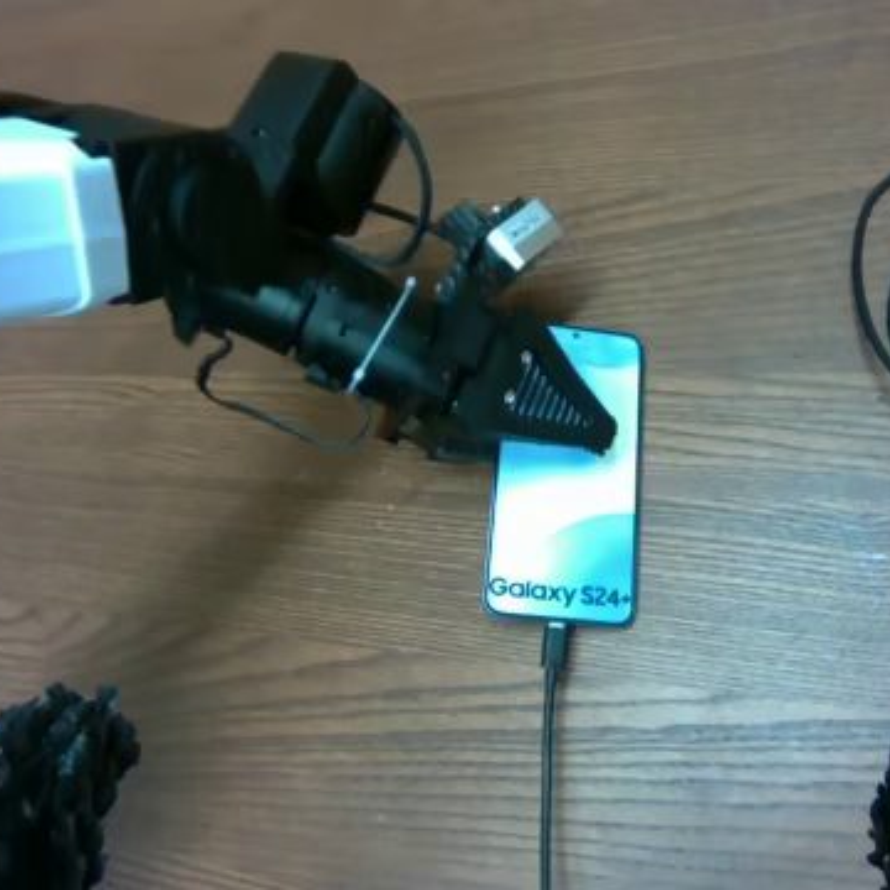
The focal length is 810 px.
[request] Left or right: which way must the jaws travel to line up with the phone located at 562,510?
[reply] right
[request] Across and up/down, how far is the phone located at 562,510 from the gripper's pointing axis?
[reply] right: 26 mm / down: 135 mm
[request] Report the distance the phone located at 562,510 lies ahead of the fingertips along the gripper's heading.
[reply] 294 mm
